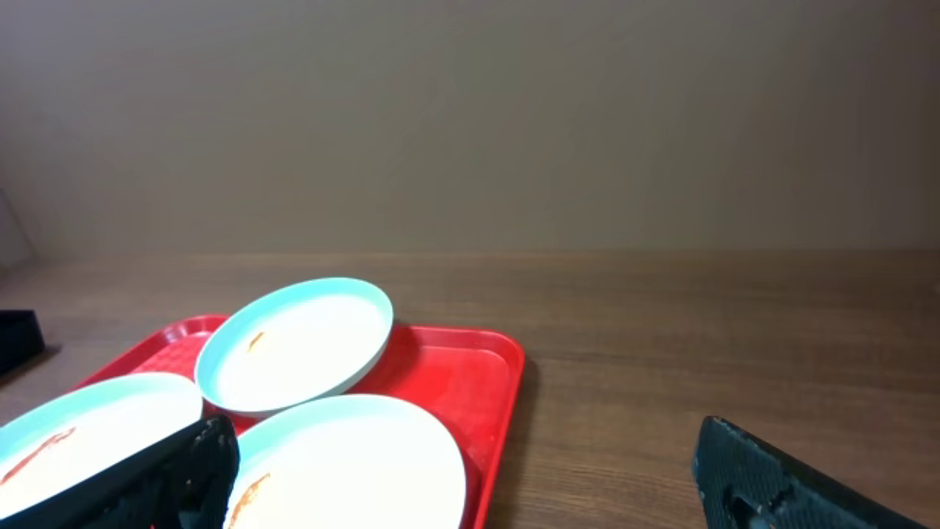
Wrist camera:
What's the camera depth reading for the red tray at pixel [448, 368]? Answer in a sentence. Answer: The camera is 0.412 m from the red tray at pixel [448, 368].
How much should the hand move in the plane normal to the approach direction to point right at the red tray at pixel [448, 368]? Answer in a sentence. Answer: The in-plane displacement from the gripper axis to the red tray at pixel [448, 368] amounts to 0.017 m to the left and 0.183 m down.
